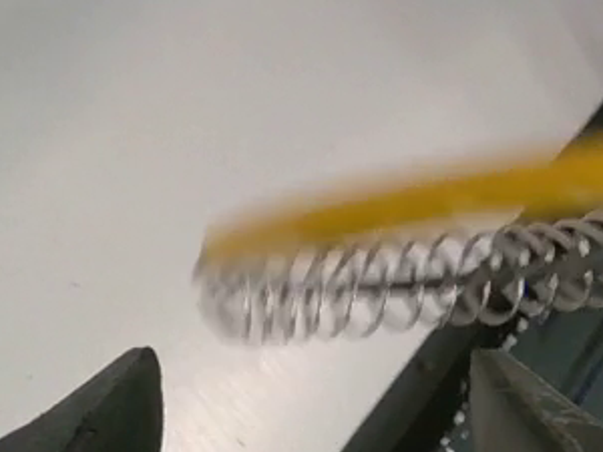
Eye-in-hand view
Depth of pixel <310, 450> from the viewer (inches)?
14.7
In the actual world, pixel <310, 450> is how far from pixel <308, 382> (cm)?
3.0
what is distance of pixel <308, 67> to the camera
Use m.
0.403
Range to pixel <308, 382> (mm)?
379
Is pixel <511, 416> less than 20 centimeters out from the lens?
yep
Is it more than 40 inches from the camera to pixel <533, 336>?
nope
